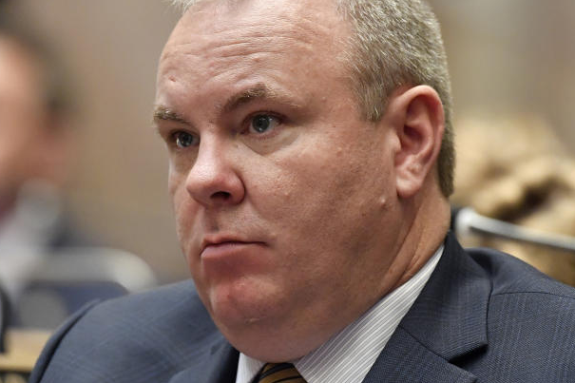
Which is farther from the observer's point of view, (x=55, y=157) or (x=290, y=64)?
(x=55, y=157)

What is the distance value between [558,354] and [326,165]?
19.2 inches

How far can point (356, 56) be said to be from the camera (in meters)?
4.05

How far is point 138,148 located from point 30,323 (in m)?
5.32

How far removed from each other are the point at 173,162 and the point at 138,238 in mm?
11140

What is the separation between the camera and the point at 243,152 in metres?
4.00

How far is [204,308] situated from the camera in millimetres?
4960

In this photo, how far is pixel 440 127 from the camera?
13.9ft

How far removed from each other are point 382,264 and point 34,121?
7.18 meters

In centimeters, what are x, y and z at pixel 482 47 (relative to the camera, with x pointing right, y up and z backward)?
(113, 83, -1414)

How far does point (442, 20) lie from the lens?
14020 mm

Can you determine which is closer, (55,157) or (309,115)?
(309,115)

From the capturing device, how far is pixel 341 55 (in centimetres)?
403

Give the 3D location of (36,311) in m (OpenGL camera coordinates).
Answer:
(-1.08, -0.52, -10.53)

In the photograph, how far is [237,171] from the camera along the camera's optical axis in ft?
13.1

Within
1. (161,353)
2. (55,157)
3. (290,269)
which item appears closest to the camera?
(290,269)

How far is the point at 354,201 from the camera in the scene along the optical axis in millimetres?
4003

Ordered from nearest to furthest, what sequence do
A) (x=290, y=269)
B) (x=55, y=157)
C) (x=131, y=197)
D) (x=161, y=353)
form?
1. (x=290, y=269)
2. (x=161, y=353)
3. (x=55, y=157)
4. (x=131, y=197)

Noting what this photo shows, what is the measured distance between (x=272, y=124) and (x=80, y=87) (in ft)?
38.5

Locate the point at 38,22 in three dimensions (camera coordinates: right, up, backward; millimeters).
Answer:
(-1573, 1068, -15414)

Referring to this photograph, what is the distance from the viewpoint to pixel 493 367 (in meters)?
3.91

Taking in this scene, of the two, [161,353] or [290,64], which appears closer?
[290,64]

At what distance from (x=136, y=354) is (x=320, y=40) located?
1031 mm
